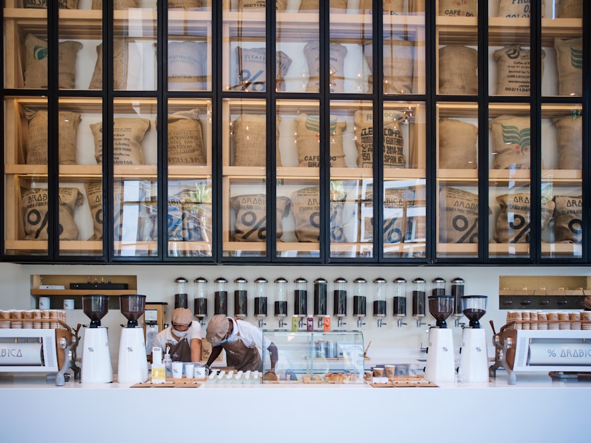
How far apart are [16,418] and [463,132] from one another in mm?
3366

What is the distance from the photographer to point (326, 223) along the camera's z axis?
4280mm

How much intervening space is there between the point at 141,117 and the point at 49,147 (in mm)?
681

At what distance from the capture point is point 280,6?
4366 mm

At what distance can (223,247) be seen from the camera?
4233 mm

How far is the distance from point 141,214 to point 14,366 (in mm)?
1573

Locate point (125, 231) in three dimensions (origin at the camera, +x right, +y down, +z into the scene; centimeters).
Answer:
(-120, 7, 422)

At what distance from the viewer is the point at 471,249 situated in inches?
170

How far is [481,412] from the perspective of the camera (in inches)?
112

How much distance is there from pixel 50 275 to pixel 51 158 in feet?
3.29

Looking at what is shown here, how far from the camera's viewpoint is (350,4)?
4.40 m

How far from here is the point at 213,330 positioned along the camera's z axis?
3.68 meters

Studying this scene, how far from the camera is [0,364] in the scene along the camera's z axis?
288 cm

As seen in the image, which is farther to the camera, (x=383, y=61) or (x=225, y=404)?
(x=383, y=61)

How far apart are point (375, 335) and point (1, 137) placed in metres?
3.12

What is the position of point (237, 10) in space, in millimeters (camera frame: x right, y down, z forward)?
(-418, -1529, 4324)

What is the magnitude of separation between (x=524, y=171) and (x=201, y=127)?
2.37 m

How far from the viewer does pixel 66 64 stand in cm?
426

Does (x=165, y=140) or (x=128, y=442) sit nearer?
(x=128, y=442)

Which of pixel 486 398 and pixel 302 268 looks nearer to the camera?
pixel 486 398

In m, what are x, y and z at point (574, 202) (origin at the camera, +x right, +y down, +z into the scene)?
(2.03, -0.14, 4.37)
